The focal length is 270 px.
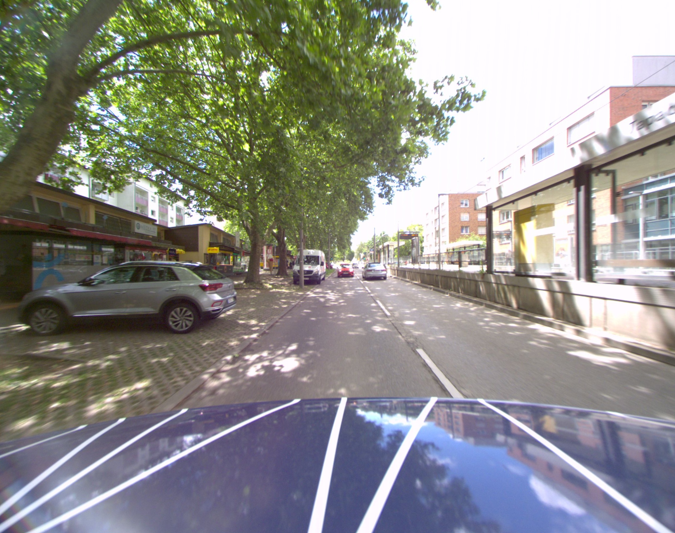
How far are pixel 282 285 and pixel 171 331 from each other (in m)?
13.2

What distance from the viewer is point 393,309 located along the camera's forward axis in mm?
9076

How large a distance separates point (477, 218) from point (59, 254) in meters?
58.5

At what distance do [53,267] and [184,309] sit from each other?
23.9 feet

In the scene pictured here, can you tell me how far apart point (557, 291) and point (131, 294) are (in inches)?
359

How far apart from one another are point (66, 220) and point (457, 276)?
1599 centimetres

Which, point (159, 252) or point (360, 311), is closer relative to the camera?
point (360, 311)

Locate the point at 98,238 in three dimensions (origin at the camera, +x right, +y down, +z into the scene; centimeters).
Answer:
(-800, -93, 917)

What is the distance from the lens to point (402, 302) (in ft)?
34.3

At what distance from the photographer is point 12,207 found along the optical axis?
13.9ft

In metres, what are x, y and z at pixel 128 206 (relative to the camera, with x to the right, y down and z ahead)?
(-35.55, -10.23, 46.44)

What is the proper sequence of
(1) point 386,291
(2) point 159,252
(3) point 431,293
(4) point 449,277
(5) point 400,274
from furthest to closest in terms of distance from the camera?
(5) point 400,274 → (2) point 159,252 → (1) point 386,291 → (3) point 431,293 → (4) point 449,277

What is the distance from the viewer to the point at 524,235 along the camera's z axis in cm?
711

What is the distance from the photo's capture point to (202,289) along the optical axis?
19.3ft

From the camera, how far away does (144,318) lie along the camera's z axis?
5.66 metres

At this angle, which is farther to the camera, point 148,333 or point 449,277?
point 449,277

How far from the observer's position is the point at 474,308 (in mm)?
8687

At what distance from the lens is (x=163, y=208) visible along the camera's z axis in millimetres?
56402

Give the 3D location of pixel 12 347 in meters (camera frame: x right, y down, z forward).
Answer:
(-6.39, 1.59, 5.43)

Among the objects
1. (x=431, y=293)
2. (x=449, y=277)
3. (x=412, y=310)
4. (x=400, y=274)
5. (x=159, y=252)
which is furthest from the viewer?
(x=400, y=274)

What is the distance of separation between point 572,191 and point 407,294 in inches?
306

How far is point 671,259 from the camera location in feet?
12.5
